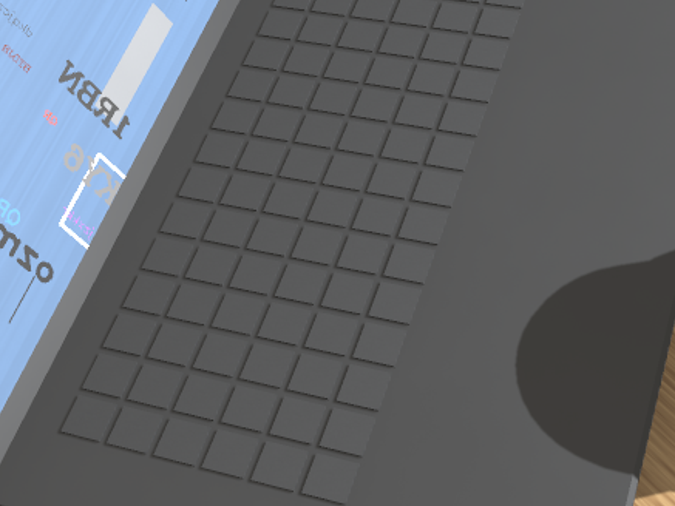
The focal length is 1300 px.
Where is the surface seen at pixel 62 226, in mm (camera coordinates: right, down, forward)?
(-108, -11, 508)

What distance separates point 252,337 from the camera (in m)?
0.490

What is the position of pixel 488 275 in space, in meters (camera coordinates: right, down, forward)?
(0.057, 0.008, 0.493)

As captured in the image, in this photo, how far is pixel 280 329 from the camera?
48.9 cm

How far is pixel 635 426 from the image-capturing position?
17.62 inches

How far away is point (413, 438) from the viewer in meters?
0.456

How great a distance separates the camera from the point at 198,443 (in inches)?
18.27

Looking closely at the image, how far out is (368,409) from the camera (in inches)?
18.30

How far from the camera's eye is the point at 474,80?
21.74 inches

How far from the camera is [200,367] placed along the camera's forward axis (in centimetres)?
48.3

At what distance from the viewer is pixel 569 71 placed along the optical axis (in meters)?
0.550

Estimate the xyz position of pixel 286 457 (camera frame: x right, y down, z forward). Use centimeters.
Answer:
(-1.8, 7.2, 45.6)
